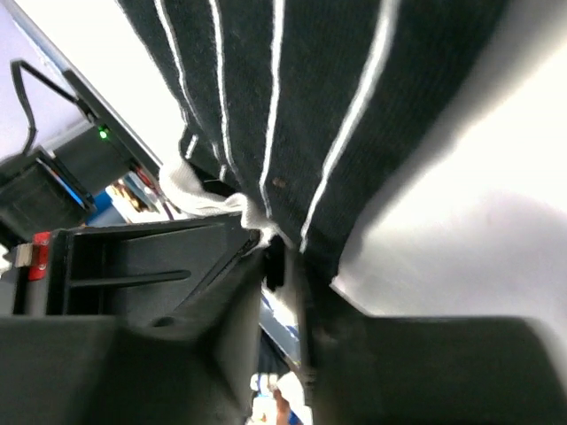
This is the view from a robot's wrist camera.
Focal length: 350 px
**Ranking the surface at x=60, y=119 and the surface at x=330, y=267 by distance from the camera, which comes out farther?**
Looks like the surface at x=60, y=119.

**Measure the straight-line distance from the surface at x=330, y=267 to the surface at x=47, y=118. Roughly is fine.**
Approximately 68cm.

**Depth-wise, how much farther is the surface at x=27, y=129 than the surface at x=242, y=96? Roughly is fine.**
Approximately 50cm.

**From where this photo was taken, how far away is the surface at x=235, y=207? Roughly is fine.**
Depth: 16cm.

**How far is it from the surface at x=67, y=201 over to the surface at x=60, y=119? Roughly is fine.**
37cm or so.

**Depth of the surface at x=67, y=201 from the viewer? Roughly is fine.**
Maybe 34cm.

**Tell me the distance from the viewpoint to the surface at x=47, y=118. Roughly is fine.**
Roughly 60cm from the viewpoint.

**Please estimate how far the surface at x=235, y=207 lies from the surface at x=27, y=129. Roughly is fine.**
64cm or so.

